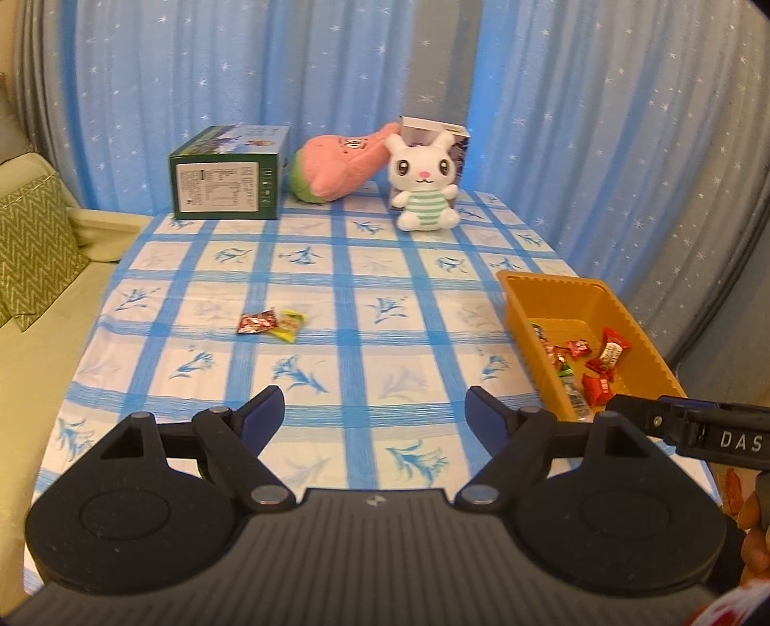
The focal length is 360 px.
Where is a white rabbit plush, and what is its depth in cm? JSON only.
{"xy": [423, 172], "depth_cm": 60.9}
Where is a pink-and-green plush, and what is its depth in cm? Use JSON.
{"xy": [330, 166], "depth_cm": 64.8}
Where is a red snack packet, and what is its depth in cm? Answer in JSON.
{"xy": [597, 392], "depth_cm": 37.6}
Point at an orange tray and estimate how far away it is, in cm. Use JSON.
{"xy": [571, 307], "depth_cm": 51.5}
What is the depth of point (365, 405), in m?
0.366
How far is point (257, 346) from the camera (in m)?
0.405
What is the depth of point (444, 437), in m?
0.345
